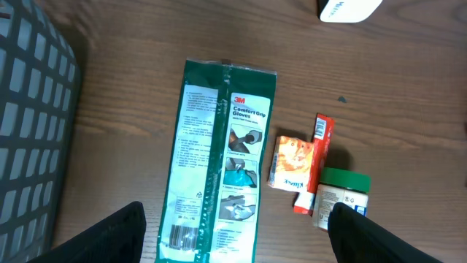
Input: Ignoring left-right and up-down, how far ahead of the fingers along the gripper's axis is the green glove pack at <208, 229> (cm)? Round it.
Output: Around 16 cm forward.
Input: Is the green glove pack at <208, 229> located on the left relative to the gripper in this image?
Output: yes
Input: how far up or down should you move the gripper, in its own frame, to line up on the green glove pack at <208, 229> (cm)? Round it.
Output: Shift 19 cm down.
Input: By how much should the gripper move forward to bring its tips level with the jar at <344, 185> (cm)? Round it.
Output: Estimated 18 cm.
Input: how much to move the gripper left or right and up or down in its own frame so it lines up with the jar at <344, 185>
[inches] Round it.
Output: Shift 6 in right and 5 in down.
